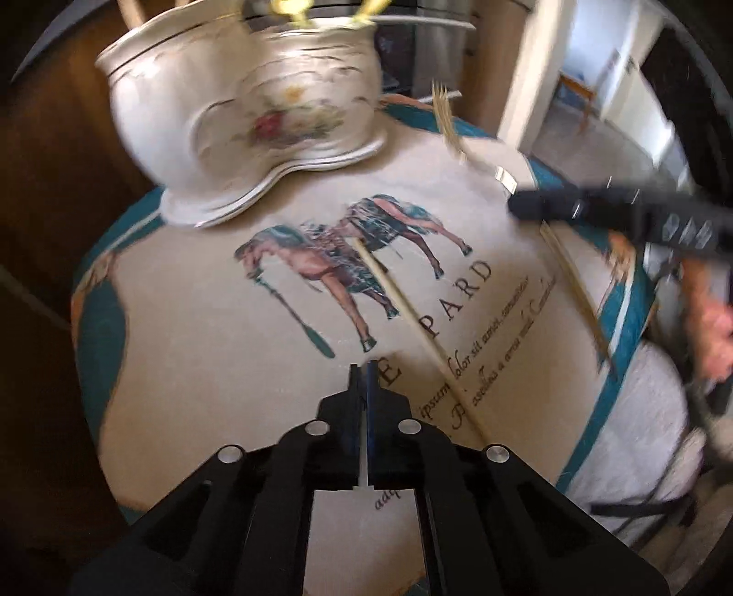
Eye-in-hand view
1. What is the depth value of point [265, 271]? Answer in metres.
It's about 0.159 metres away.
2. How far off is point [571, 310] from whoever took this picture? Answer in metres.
Around 0.147 metres.
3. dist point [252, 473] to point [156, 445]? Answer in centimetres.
About 9.9 centimetres, straight-line.
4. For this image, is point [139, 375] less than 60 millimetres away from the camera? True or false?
False.
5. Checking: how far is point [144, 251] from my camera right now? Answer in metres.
It's roughly 0.164 metres from the lens.
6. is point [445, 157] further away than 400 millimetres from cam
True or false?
False.
